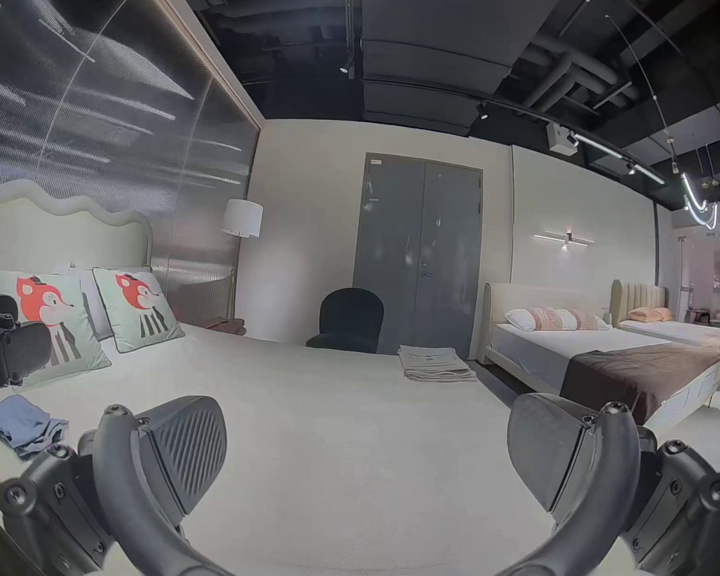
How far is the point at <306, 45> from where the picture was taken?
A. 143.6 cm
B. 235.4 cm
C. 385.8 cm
B. 235.4 cm
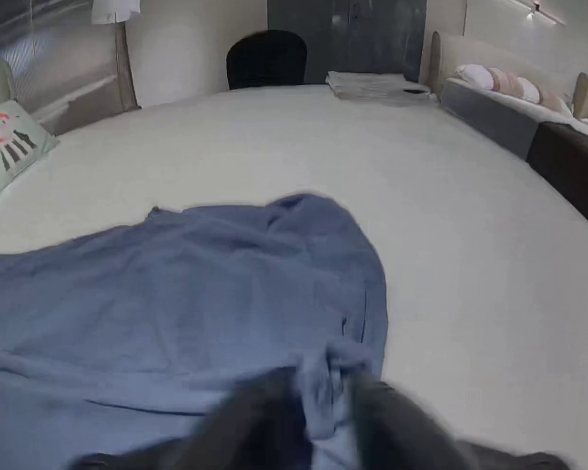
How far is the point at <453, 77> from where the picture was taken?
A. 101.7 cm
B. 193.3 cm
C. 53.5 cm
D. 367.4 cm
B. 193.3 cm
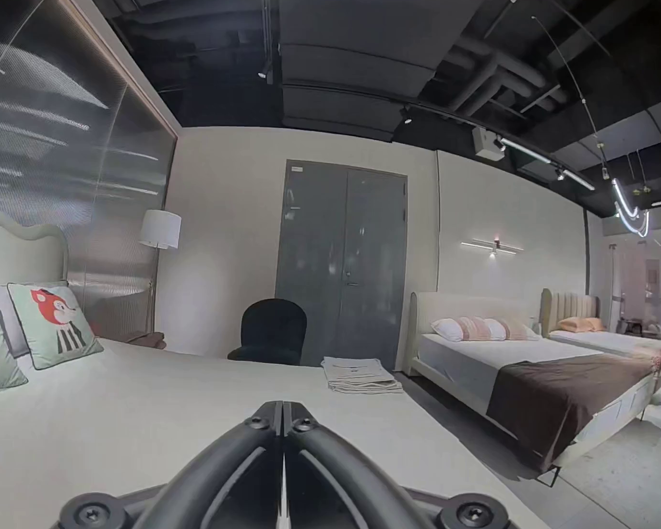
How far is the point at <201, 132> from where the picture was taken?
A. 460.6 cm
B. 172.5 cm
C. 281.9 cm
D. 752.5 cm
C. 281.9 cm
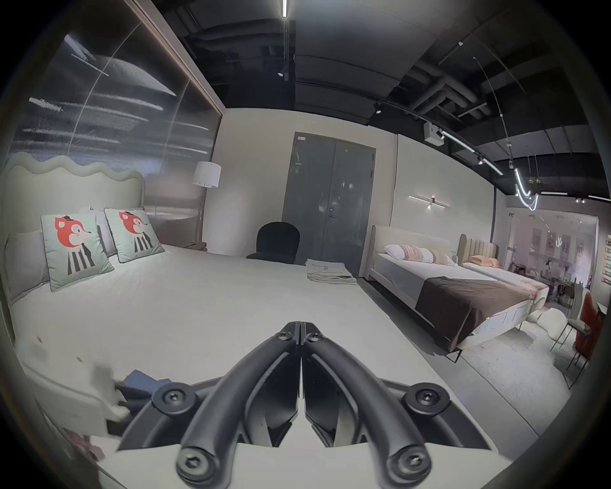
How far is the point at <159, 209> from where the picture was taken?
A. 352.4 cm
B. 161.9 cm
B. 161.9 cm
